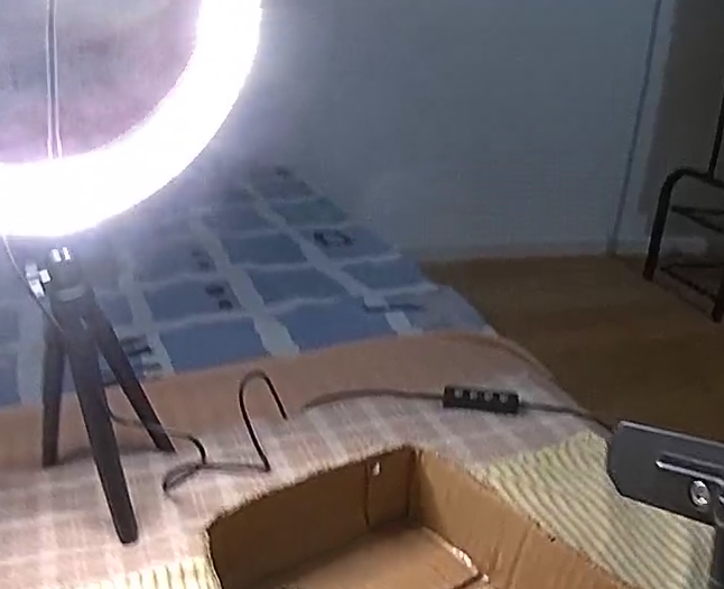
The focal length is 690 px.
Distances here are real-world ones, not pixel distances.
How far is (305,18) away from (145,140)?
138.4 cm

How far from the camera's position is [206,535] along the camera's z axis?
0.37 m

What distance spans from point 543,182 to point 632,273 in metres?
0.41

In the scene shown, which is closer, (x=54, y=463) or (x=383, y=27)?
(x=54, y=463)

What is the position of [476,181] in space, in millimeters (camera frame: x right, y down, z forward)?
(334, -345, 2039)

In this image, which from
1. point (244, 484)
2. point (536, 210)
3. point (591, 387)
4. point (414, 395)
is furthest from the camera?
point (536, 210)

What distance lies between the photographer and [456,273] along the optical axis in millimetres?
2001

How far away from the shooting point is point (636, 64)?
6.760 ft

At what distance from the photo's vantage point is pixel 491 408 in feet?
2.06

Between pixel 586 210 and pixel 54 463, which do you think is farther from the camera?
pixel 586 210

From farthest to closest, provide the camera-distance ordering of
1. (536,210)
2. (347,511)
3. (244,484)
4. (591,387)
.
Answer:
(536,210) → (591,387) → (244,484) → (347,511)

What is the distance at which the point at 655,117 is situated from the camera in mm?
2161

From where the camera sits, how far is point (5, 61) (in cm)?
37.1

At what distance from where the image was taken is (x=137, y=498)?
1.637ft

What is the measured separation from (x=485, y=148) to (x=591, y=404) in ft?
3.12

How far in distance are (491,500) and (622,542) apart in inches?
4.87

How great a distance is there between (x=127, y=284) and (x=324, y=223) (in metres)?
0.42

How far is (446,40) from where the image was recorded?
1.83 m

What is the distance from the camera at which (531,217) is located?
2155mm

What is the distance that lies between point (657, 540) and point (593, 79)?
1.87 m

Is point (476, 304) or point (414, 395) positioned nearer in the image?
point (414, 395)

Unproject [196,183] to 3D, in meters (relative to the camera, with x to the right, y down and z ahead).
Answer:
(-0.373, -0.260, 1.530)

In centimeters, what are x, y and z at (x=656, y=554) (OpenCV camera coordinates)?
(21.2, 18.2, 43.9)
